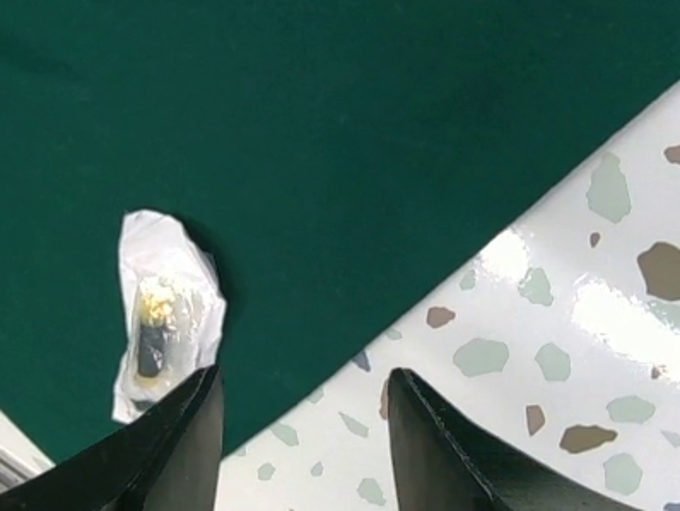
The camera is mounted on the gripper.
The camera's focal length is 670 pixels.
am i right that point <35, 28> is further from camera than point <412, 464>
[A] No [B] Yes
Answer: [B]
From the camera, how far is point <569, 457>?
[A] 25.7 centimeters [B] 60.2 centimeters [C] 39.3 centimeters [D] 92.3 centimeters
Answer: [A]
Depth of point <337, 383> from the viewer?
[A] 41.9 centimeters [B] 27.7 centimeters
Answer: [B]
How far is it from point <323, 125> over to point <569, 457>?
[A] 15.6 centimeters [B] 63.5 centimeters [C] 7.7 centimeters [D] 31.4 centimeters
Answer: [A]
Please compute the straight-line distance between point <219, 81> and point <337, 383>.
[A] 12.7 centimeters [B] 20.1 centimeters [C] 8.1 centimeters [D] 31.8 centimeters
Answer: [A]
Say how far point <402, 60> is from point <35, 28>.
[A] 14.6 centimeters [B] 6.9 centimeters
Answer: [A]
